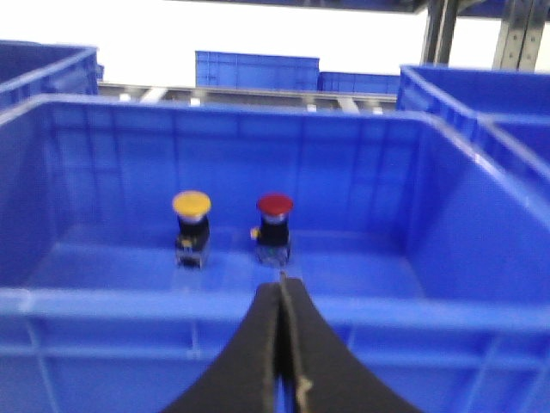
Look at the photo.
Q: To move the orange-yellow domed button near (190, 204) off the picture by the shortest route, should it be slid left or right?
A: left
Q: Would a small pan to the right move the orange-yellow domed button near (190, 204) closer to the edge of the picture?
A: yes
